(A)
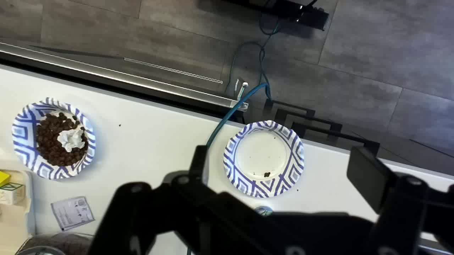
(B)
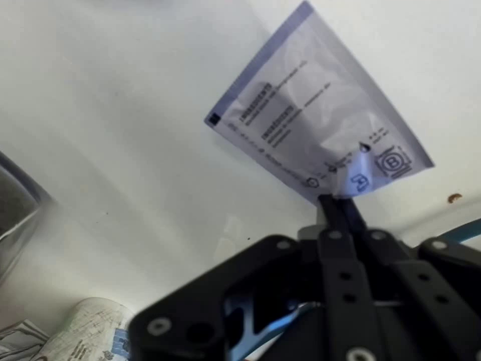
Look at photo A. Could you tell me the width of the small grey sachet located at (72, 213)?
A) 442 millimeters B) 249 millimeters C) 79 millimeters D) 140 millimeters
C
